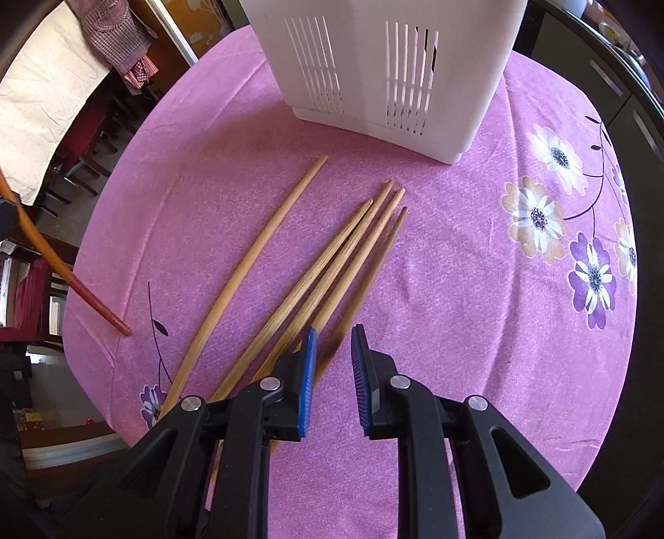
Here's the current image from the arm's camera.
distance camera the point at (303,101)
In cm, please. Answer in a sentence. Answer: It's 15.1 centimeters away.
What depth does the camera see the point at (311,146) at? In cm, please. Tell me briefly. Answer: Roughly 16.8 centimeters from the viewpoint.
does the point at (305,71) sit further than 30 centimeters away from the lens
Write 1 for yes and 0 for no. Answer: 0
